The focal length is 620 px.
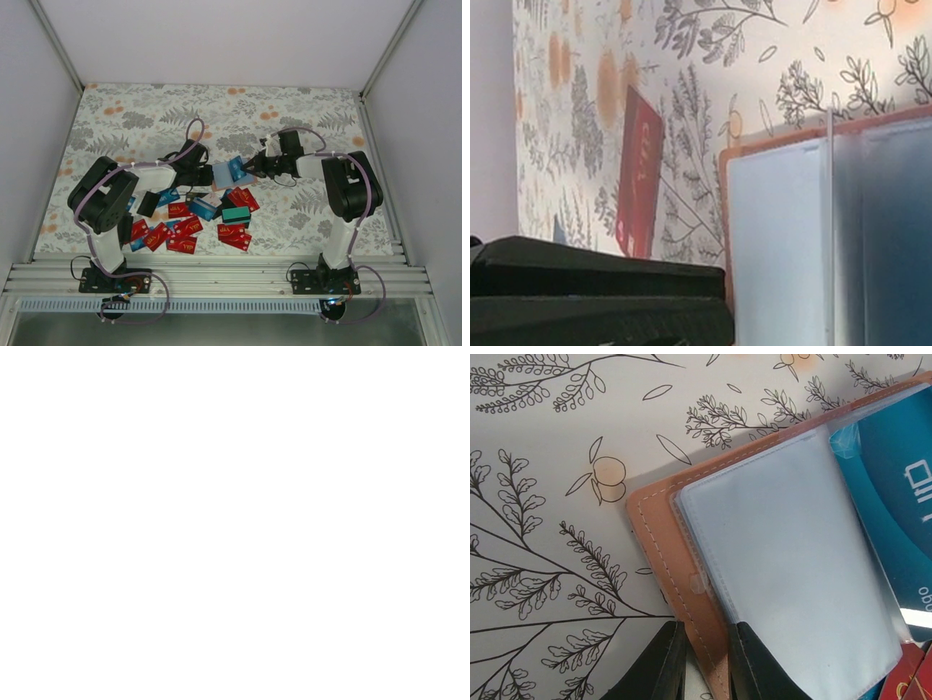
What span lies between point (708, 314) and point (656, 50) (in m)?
0.13

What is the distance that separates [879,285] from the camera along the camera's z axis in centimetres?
12.4

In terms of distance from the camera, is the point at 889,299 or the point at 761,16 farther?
the point at 761,16

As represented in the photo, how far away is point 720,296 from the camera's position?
0.674 ft

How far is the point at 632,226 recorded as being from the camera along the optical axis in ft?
1.04

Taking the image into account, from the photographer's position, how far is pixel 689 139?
0.24 metres

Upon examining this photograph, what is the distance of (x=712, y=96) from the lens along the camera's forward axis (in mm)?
223

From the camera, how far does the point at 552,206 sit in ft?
1.68

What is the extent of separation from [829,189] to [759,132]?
0.182 ft

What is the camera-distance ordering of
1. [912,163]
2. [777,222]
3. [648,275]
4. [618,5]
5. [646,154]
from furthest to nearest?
1. [618,5]
2. [646,154]
3. [648,275]
4. [777,222]
5. [912,163]

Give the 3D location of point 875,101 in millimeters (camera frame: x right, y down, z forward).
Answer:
(40, -16, 138)

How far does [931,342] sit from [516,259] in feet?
0.47

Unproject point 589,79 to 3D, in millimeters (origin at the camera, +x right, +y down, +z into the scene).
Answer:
(-62, -53, 385)

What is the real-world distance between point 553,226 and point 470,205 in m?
0.23

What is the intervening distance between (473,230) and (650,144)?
49.1cm

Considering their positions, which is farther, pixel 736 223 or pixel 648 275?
pixel 648 275

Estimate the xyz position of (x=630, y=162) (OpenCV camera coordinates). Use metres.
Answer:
(-0.032, -0.005, 0.313)

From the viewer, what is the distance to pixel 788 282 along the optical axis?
0.16 meters

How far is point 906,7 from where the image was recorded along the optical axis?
5.04 inches

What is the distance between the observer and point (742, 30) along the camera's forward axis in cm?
20.0

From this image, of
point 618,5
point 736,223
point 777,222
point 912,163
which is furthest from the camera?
point 618,5

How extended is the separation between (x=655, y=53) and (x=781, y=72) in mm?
109
